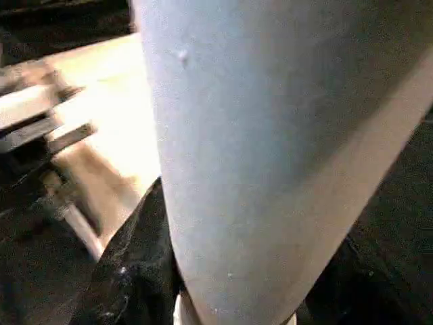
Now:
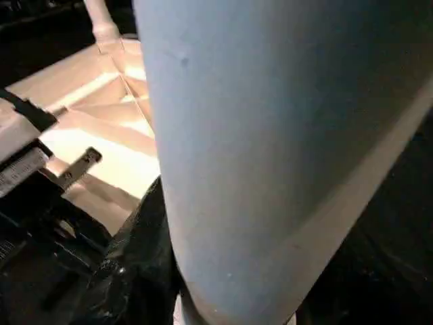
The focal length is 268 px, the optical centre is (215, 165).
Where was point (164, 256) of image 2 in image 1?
on the gripper
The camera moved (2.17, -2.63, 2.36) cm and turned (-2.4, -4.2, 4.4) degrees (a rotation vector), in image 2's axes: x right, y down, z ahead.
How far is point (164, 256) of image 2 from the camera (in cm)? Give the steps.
Match in image 1: it moves with the camera, so can't triangulate
Estimated depth ~ 6.8 cm
